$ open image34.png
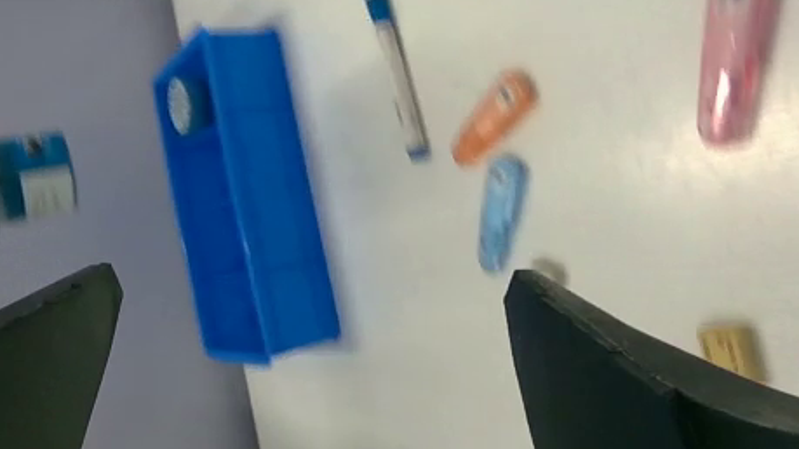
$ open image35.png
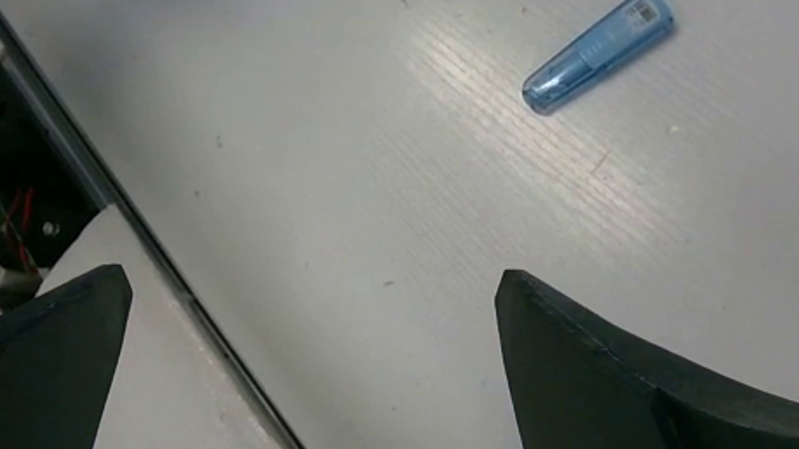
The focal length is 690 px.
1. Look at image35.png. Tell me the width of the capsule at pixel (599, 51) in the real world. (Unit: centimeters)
2.6
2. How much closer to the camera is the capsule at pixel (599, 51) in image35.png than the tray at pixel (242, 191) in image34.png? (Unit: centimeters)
30.6
